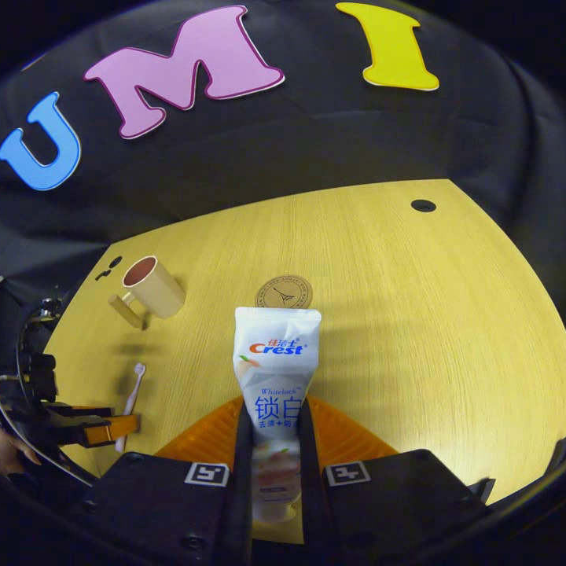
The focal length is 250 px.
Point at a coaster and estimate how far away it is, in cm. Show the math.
Pixel: (287, 292)
Edges: (259, 291), (310, 291)
Size in the image = 310 - 259 = 51 px
Physical size ≈ 8.0 cm
Distance = focal length · physical size / size in the image = 250 · 8.0 / 51 = 39.2 cm
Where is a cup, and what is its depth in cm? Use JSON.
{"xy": [147, 280], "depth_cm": 36.1}
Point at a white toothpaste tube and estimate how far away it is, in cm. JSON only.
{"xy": [276, 344], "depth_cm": 11.2}
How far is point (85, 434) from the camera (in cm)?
17.4
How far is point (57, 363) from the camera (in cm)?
41.9
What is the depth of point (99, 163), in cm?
44.1
